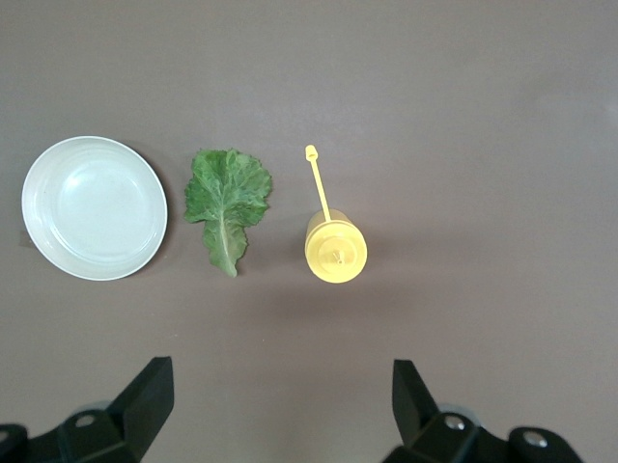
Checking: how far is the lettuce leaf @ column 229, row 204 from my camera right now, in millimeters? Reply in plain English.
The depth is 511mm.
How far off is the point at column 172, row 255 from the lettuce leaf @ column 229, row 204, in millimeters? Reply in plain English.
Somewhere around 118mm.
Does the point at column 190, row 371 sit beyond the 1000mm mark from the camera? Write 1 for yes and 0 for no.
0
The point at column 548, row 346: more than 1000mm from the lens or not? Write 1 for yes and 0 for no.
0
